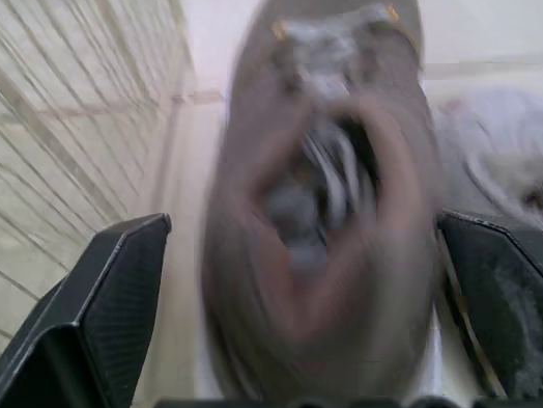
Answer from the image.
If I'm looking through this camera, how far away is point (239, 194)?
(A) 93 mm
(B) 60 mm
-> A
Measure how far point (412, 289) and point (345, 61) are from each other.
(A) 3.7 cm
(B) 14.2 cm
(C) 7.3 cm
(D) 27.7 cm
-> C
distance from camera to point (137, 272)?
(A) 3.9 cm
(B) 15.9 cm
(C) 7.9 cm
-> C
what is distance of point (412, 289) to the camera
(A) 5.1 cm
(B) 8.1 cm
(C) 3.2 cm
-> B
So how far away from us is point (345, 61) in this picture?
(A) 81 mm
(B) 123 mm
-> B
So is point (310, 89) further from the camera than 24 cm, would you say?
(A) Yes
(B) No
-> B
